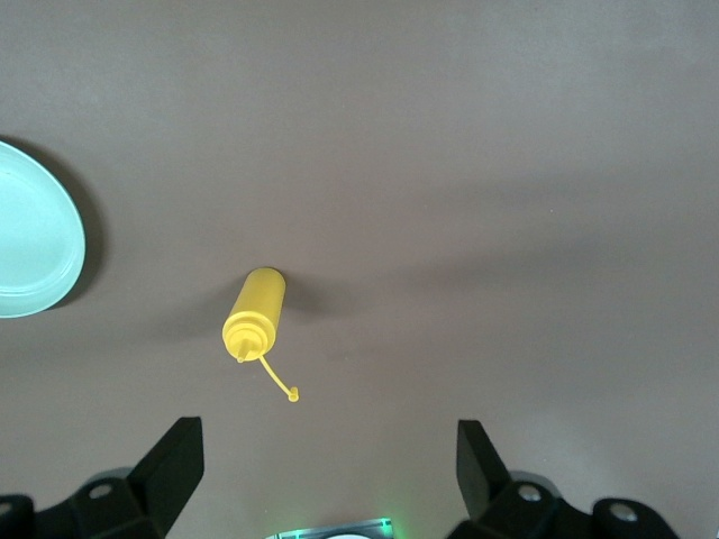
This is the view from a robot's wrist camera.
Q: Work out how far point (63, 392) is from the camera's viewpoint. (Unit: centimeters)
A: Approx. 54.6 centimeters
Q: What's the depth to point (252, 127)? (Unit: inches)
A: Approx. 18.3 inches
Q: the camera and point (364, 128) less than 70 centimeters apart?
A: Yes
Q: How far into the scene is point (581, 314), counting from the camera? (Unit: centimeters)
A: Approx. 57.7 centimeters
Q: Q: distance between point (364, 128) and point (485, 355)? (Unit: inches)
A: Approx. 13.1 inches
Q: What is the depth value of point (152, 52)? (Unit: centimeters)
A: Approx. 43.3 centimeters
